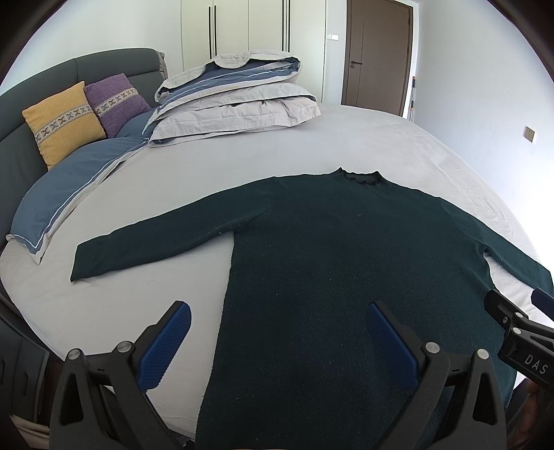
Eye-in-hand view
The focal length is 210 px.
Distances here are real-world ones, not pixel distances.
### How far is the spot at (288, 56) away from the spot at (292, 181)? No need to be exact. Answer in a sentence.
From the spot at (288, 56) to the spot at (292, 181) it is 61 cm.

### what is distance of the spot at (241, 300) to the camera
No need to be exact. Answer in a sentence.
Looking through the camera, the spot at (241, 300) is about 24 cm away.

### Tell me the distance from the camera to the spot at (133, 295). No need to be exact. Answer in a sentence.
Along the camera's viewing axis, the spot at (133, 295) is 24 cm out.

